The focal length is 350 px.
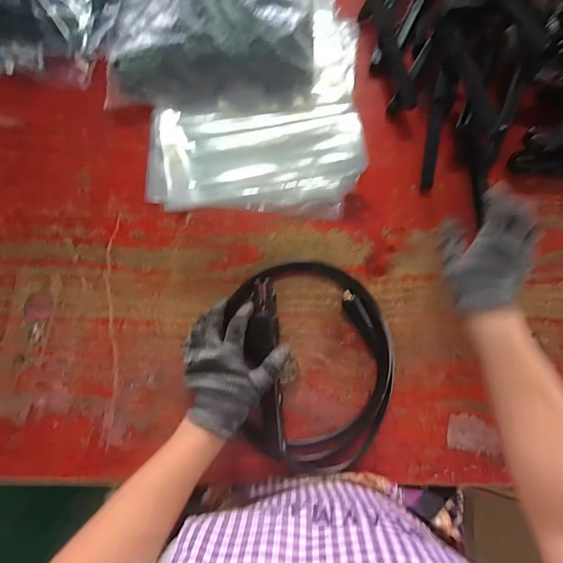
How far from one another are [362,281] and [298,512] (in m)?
0.27

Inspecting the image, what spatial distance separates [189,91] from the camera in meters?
0.47

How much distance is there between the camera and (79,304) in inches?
18.24

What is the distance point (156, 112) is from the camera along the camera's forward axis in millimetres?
482

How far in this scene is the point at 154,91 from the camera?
47.1 centimetres

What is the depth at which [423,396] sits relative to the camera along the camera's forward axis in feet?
1.44

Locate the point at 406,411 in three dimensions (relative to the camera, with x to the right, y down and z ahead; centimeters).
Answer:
(15.6, 16.3, 43.8)

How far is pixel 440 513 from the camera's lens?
409 mm

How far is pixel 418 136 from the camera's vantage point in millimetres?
480

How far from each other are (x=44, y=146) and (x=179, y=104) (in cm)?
20.4

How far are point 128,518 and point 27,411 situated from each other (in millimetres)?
219

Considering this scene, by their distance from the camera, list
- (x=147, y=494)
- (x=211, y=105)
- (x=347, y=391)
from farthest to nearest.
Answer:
1. (x=211, y=105)
2. (x=347, y=391)
3. (x=147, y=494)

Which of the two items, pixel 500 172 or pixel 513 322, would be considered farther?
pixel 500 172

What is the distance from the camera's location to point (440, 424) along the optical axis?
17.15 inches

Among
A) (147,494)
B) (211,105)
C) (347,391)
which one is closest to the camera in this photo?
(147,494)

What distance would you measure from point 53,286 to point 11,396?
142 mm

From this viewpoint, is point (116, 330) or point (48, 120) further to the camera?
point (48, 120)

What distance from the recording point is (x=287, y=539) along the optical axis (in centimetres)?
26.1

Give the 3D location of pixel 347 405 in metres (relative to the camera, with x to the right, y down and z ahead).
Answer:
(0.082, 0.154, 0.437)

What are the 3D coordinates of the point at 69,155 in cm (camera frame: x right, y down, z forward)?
(-29.6, -17.7, 49.3)

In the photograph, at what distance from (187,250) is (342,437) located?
30.6 cm

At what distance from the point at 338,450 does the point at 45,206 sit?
0.50m
